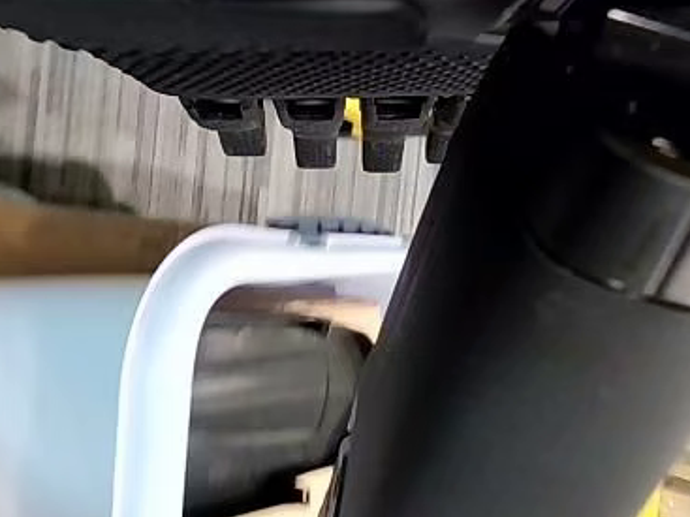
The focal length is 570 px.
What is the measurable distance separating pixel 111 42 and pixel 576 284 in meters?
0.060

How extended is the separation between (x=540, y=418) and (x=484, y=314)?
1.5 cm

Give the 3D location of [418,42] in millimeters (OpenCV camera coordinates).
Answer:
(8, -24, 62)

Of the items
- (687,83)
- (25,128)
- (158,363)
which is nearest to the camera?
(687,83)

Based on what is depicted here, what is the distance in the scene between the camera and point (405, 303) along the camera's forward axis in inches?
3.00

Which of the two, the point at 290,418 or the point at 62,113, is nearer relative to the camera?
the point at 290,418

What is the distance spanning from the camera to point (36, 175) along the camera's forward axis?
66.9 cm

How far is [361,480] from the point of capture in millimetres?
87

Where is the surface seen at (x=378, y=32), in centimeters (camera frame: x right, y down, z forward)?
(0.4, -2.5, 6.0)

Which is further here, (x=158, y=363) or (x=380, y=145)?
(x=158, y=363)

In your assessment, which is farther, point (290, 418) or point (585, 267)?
point (290, 418)

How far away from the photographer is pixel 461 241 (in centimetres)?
6.6

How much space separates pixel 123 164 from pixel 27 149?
127mm

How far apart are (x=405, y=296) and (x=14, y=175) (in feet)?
2.289

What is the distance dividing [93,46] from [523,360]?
0.064 metres

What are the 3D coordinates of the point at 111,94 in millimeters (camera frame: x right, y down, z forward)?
(-308, -215, 739)

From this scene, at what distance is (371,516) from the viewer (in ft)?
0.282

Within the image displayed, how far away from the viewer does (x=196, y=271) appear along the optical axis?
0.271 m

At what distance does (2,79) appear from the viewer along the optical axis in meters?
0.625

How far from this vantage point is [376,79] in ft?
0.310

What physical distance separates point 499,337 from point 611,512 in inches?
1.19

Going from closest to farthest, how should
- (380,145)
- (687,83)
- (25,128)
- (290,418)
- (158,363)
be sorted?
(687,83)
(380,145)
(158,363)
(290,418)
(25,128)

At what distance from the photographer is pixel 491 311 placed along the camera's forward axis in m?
0.065
